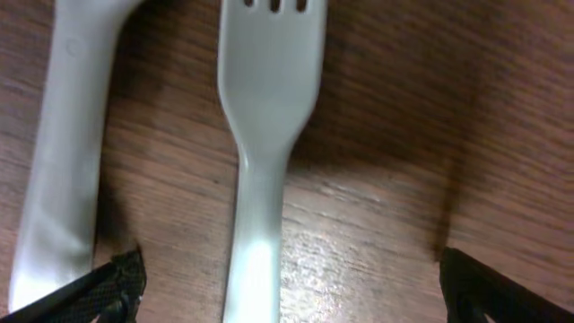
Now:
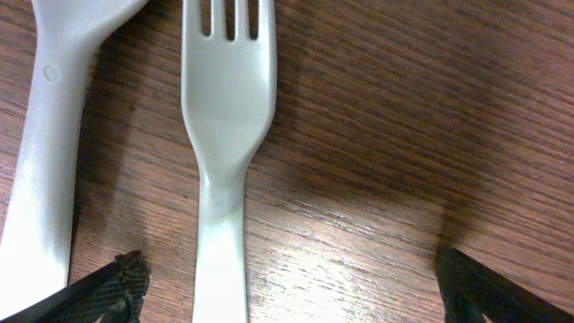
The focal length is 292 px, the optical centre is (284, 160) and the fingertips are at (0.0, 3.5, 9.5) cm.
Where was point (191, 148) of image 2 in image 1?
[226, 131]
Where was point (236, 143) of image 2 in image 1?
[279, 126]
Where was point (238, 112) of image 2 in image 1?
[282, 93]
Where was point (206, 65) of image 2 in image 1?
[248, 40]
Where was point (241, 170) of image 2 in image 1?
[284, 156]
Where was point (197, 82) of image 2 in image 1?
[238, 59]
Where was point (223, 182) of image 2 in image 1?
[265, 168]
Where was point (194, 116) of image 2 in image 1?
[233, 96]
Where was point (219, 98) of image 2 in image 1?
[261, 77]
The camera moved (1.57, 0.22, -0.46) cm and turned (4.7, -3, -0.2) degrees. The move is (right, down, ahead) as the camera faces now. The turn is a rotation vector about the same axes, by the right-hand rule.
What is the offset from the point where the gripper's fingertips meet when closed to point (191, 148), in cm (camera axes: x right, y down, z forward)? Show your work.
Match in image 1: (226, 131)
Lens distortion: small
Corrected for the turn = (226, 131) rotated by (-4.7, 3, 0.2) degrees = (242, 155)
Shift in x = 242 - 191 = 51 px
Pixels from centre = 242 - 284 = -42 px
Depth = (focal length × move right - pixels from centre × move ahead) / shift = (292 × 1.57 - (-42) × (-0.46)) / 51 = (458.44 - 19.32) / 51 = 439.12 / 51 = 8.6 cm
Right of the camera = (x - centre x) × depth / focal length = (191 - 284) × 8.6 / 292 = -2.7 cm
Down from the camera = (y - centre y) × depth / focal length = (148 - 160) × 8.6 / 292 = -0.4 cm
From the fingertips = (right, down, depth) - fingertips = (-2.7, -0.4, 8.6) - (0.0, 3.5, 9.5) = (-2.7, -3.9, -0.9) cm
Would the fingertips close on that exact spot? no
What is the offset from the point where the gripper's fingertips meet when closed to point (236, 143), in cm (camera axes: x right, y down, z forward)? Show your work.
Match in image 1: (279, 126)
Lens distortion: small
Corrected for the turn = (279, 126) rotated by (-4.7, 3, 0.2) degrees = (294, 150)
Shift in x = 294 - 236 = 58 px
Pixels from centre = 294 - 284 = 10 px
Depth = (focal length × move right - pixels from centre × move ahead) / shift = (292 × 1.57 - 10 × (-0.46)) / 58 = (458.44 - (-4.6)) / 58 = 463.04 / 58 = 8.0 cm
Right of the camera = (x - centre x) × depth / focal length = (236 - 284) × 8.0 / 292 = -1.3 cm
Down from the camera = (y - centre y) × depth / focal length = (143 - 160) × 8.0 / 292 = -0.5 cm
From the fingertips = (right, down, depth) - fingertips = (-1.3, -0.5, 8.0) - (0.0, 3.5, 9.5) = (-1.3, -4.0, -1.5) cm
Would the fingertips close on that exact spot? no
